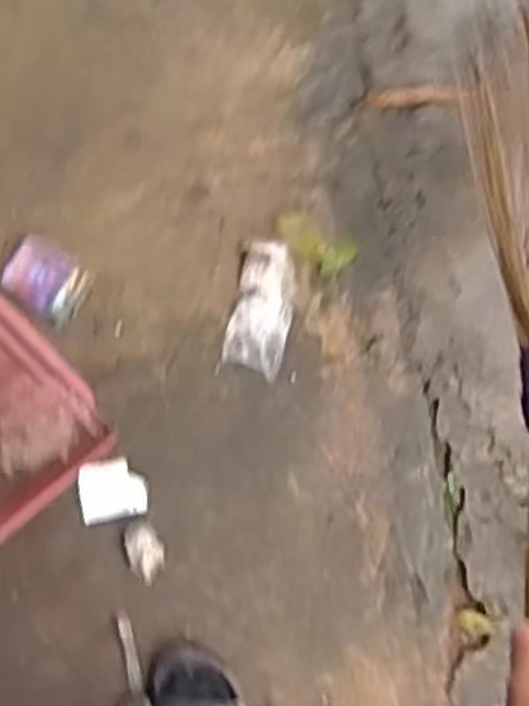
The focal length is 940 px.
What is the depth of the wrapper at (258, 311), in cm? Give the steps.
Endpoints: (278, 241), (250, 369)
True size ≈ 15.8 cm
Size in the image = √((278 - 250)² + (369 - 241)²) = 131 px
Depth = focal length · true size / size in the image = 940 · 15.8 / 131 = 113.4 cm
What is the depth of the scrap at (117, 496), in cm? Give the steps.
Endpoints: (78, 497), (147, 483)
True size ≈ 8.4 cm
Size in the image = √((147 - 78)² + (497 - 483)²) = 70 px
Depth = focal length · true size / size in the image = 940 · 8.4 / 70 = 112.8 cm
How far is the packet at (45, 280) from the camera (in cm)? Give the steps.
Endpoints: (10, 257), (81, 302)
True size ≈ 10.0 cm
Size in the image = √((81 - 10)² + (302 - 257)²) = 84 px
Depth = focal length · true size / size in the image = 940 · 10.0 / 84 = 111.9 cm
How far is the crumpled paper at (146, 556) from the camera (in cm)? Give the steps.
Endpoints: (131, 521), (152, 583)
True size ≈ 7.8 cm
Size in the image = √((152 - 131)² + (583 - 521)²) = 65 px
Depth = focal length · true size / size in the image = 940 · 7.8 / 65 = 112.8 cm
